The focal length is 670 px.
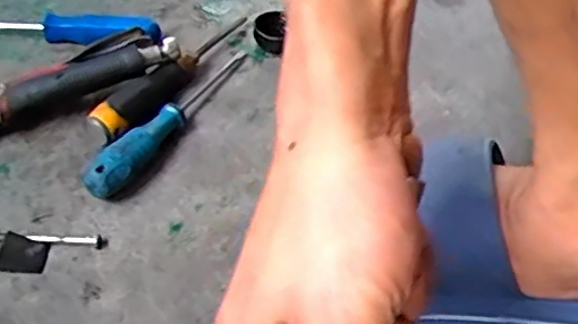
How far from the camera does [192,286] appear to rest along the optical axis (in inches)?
16.41

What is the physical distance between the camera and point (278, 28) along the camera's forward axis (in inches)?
22.82

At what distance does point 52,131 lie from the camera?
0.500m

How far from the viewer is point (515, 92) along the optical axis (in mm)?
579

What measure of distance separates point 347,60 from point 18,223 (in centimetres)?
29.5

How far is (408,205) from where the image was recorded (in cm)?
22.1

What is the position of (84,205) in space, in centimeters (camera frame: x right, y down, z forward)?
(-14.0, 3.0, 45.1)

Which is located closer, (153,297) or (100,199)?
(153,297)

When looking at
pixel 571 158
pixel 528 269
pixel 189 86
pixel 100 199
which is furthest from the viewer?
pixel 189 86

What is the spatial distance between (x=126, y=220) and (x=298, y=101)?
24.7cm

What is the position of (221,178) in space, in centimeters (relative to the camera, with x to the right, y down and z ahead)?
(-4.9, 1.2, 48.7)

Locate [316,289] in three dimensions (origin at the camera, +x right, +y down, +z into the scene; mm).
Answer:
(9, 41, 212)

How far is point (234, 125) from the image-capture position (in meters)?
0.521

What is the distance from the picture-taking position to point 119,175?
0.445 m

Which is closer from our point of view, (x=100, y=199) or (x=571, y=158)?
(x=571, y=158)

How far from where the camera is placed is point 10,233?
1.362 feet

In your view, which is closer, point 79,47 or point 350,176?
point 350,176

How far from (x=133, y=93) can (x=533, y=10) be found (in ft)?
1.050

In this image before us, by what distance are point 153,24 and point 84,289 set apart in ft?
0.844

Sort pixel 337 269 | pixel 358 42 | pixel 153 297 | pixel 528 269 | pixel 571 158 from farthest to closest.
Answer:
pixel 153 297, pixel 528 269, pixel 571 158, pixel 358 42, pixel 337 269

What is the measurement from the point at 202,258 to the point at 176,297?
0.033m

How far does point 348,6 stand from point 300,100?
4.0cm

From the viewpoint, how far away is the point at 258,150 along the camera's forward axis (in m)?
0.512
